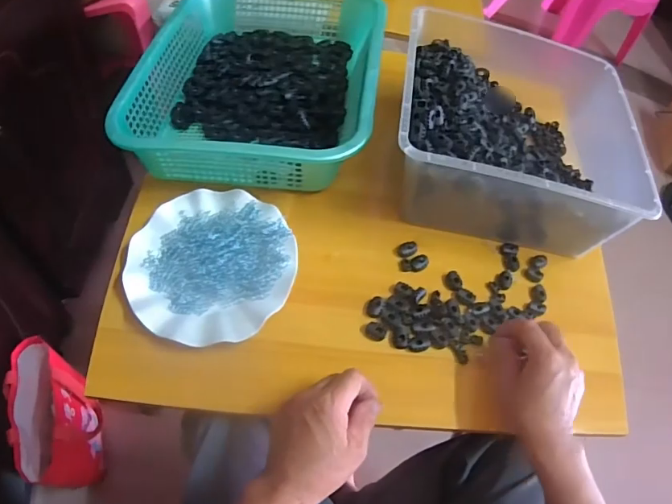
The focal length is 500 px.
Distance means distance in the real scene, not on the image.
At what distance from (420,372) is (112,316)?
1.081 ft

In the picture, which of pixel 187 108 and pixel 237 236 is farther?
pixel 187 108

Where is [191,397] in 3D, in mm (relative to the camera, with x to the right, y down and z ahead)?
(-144, 137, 457)

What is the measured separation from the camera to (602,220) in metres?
0.542

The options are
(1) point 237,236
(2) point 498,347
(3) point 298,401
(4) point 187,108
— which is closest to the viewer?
(3) point 298,401

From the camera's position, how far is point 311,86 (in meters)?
0.668

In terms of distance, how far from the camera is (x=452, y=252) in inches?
22.37

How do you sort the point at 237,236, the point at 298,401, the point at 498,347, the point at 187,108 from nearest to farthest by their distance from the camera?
the point at 298,401 < the point at 498,347 < the point at 237,236 < the point at 187,108

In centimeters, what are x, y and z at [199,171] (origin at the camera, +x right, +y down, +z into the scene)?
(-15.7, -9.6, 55.5)

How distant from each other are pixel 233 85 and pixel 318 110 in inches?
4.99

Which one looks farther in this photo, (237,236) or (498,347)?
(237,236)

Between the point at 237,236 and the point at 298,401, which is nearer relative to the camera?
the point at 298,401

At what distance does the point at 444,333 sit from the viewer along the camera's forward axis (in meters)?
0.508

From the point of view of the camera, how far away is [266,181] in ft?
1.851

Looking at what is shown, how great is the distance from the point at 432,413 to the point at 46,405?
807 millimetres

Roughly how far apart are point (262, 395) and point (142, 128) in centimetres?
35.9

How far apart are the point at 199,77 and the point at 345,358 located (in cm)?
46.1

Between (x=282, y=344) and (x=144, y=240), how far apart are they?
20.0 cm

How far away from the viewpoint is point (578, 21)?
1.366 m

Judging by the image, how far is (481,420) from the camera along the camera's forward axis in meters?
0.460

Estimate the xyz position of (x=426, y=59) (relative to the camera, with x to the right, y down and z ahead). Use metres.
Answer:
(0.107, -0.247, 0.591)

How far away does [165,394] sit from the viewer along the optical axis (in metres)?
0.455

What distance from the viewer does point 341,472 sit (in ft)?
1.223
